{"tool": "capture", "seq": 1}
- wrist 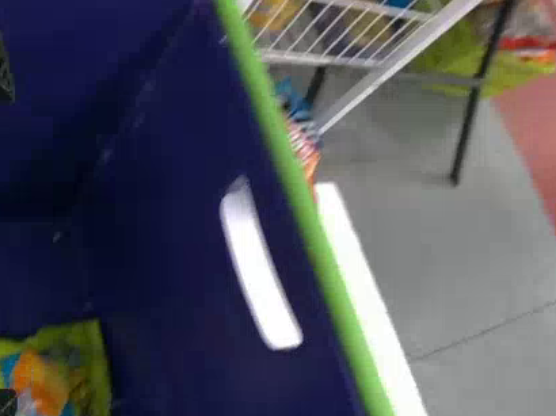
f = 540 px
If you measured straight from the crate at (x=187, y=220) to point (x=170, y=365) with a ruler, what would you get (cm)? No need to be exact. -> approx 12 centimetres
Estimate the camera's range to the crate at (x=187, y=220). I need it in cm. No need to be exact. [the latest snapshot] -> 37 centimetres from the camera.
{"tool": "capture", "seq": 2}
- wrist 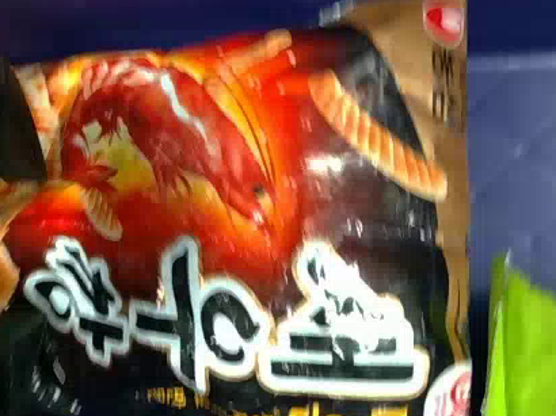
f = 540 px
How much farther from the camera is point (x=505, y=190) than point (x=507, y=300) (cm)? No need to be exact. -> Something like 4 centimetres.
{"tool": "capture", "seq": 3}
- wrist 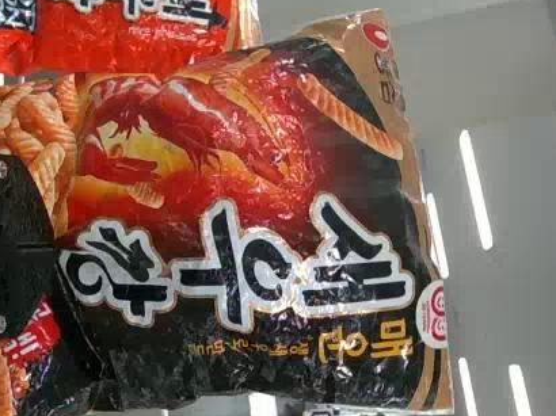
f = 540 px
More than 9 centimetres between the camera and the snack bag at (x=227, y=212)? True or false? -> true
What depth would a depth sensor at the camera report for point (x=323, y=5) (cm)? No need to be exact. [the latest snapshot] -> Depth: 147 centimetres.
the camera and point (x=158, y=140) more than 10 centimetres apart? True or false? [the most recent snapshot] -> true
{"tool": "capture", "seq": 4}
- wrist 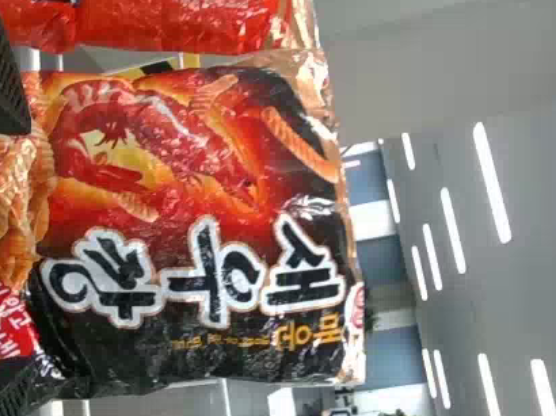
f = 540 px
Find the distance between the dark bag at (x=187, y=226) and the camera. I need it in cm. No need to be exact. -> Estimated at 22 centimetres.
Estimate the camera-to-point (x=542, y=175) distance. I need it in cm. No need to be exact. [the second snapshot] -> That's 21 centimetres.
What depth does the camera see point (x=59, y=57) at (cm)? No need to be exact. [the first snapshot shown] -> Somewhere near 32 centimetres.
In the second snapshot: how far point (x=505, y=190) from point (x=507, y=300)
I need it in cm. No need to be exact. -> Roughly 6 centimetres in a straight line.
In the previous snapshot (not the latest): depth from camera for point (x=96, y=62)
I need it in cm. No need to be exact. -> Looks like 29 centimetres.
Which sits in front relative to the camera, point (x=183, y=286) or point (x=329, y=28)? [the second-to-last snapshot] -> Point (x=183, y=286) sits closer.
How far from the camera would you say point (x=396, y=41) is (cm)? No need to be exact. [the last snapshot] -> Its depth is about 147 centimetres.
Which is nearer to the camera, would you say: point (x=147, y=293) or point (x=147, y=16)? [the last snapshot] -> Point (x=147, y=293) is nearer.
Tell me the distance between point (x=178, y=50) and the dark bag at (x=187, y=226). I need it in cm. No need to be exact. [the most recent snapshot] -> About 12 centimetres.
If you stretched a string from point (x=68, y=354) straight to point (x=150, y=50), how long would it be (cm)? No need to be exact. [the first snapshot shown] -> 27 centimetres or so.
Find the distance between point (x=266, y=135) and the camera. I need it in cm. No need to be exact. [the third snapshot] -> Estimated at 19 centimetres.
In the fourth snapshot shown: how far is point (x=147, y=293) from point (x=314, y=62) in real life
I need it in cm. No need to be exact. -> Somewhere around 14 centimetres.
